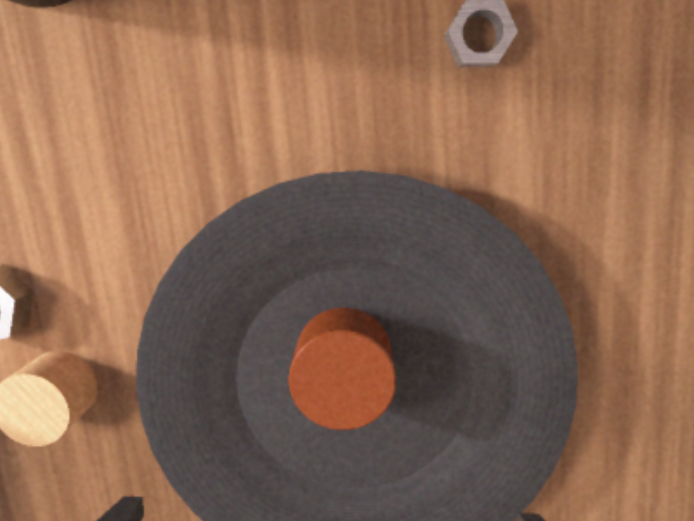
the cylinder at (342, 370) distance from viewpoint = 7 inches
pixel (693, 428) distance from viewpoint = 9 inches
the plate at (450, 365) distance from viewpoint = 9 inches
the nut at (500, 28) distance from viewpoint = 8 inches
